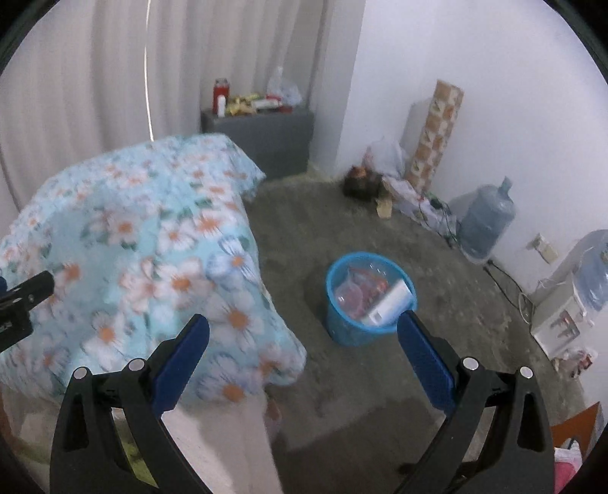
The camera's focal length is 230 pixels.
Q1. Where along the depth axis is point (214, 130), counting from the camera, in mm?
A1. 905mm

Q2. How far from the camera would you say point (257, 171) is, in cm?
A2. 69.3cm

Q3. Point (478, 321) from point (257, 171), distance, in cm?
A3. 106.9cm

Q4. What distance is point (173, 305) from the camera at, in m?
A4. 0.202m

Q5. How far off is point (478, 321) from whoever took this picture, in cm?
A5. 77.4cm

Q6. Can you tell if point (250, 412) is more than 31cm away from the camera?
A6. No

